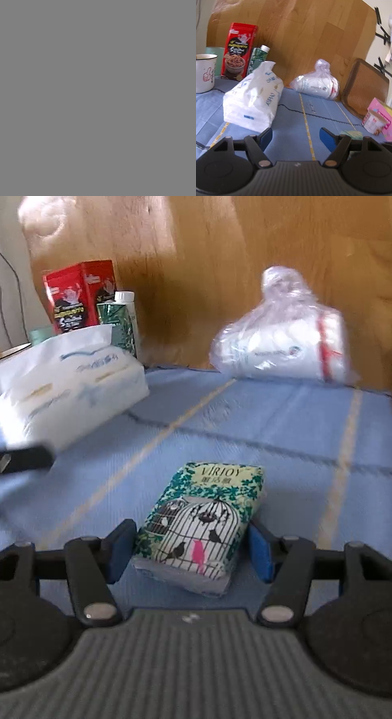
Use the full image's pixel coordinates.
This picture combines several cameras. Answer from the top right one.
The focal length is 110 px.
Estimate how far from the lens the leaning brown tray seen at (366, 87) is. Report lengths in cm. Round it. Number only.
48

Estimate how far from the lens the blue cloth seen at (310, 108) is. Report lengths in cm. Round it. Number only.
31

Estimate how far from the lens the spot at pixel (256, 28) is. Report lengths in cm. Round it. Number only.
27

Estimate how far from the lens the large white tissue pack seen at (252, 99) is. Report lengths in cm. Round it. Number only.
15

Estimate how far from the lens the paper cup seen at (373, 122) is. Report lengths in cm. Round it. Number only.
27

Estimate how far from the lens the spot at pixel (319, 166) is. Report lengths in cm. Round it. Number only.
5

